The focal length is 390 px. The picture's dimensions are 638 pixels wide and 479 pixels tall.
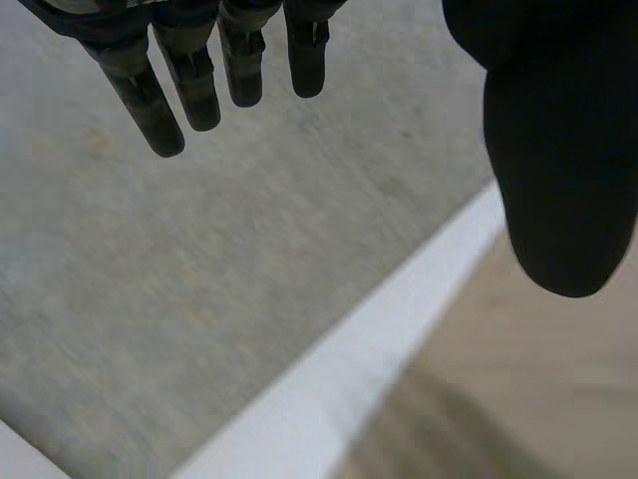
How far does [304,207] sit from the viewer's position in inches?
22.45

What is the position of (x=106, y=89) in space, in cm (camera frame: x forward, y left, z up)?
(49.8, 27.4, 19.7)

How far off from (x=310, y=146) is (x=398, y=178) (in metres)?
0.144

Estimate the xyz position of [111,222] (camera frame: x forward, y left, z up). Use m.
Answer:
(0.512, 0.275, 0.027)

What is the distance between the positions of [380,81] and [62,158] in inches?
17.58

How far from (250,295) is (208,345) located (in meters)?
0.091

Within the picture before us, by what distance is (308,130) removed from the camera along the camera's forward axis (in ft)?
1.846

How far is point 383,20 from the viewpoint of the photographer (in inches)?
22.61

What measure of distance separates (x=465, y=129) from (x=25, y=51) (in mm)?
610

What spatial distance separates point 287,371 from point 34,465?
335 millimetres

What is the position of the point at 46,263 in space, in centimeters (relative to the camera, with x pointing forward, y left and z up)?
(49.9, 35.2, -2.7)

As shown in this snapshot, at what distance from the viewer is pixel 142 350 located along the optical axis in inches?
21.03

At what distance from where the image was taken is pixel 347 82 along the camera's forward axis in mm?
570

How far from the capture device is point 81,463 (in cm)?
52.7

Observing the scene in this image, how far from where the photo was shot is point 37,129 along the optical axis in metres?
0.484

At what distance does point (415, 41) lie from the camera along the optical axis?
0.588 meters

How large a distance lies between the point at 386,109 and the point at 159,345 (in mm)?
473

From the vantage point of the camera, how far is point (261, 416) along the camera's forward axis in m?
0.517
